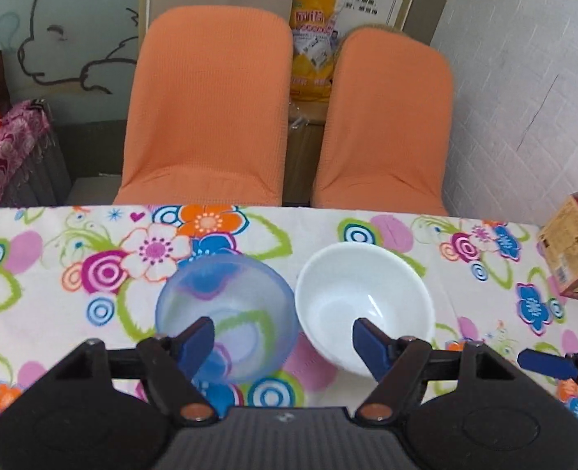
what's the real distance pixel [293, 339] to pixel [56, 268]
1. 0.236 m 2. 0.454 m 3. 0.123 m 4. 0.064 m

1. 0.236 m

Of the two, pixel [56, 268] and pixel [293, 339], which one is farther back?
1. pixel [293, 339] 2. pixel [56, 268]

2. pixel [56, 268]

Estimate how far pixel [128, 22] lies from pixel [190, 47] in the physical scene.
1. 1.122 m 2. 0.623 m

2. 0.623 m

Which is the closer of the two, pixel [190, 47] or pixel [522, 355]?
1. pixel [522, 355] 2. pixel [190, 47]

1. pixel [522, 355]

